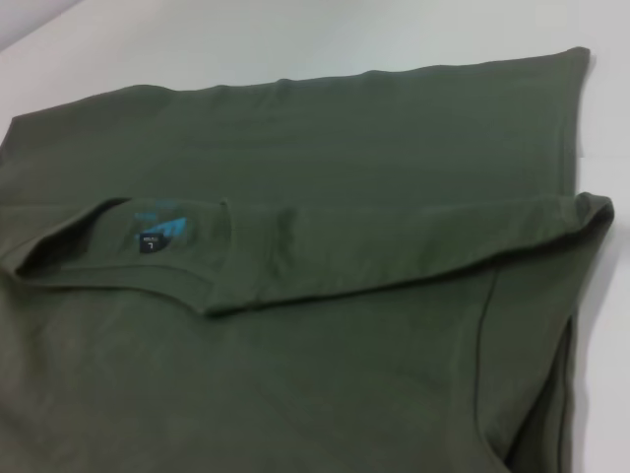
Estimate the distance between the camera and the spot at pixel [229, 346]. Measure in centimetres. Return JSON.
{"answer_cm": 30.8}
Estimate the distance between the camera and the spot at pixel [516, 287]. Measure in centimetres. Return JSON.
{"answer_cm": 29.7}
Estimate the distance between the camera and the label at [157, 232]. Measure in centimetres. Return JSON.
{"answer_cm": 40.6}
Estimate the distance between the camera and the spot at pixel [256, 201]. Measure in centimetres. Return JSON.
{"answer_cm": 41.2}
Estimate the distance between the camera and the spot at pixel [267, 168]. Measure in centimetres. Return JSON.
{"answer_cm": 44.6}
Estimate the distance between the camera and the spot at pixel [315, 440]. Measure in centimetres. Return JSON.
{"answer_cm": 25.3}
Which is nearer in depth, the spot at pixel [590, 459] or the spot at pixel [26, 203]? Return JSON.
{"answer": "spot at pixel [590, 459]"}
